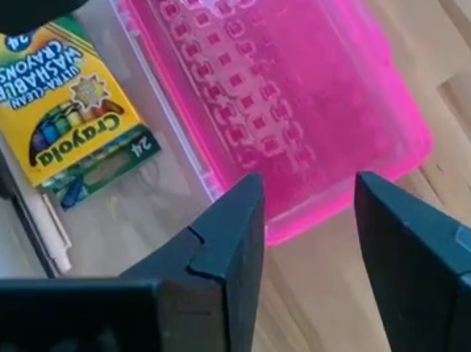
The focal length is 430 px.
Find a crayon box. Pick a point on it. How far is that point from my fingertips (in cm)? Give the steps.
Where the fingertips would meet: pixel (316, 190), depth ≈ 10.9 cm
Crayon box: pixel (70, 122), depth ≈ 25.4 cm
Ahead = object depth − fingertip depth = 25.4 − 10.9 = 14.5 cm
Right of the fingertips ≈ -13.2 cm
Down from the fingertips ≈ -1.5 cm
Distance = √(ahead² + right² + down²) = √(14.5² + (-13.2)² + (-1.5)²) = 19.7 cm
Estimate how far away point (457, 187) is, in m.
0.315
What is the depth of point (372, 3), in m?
0.330
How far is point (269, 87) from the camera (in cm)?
30.2
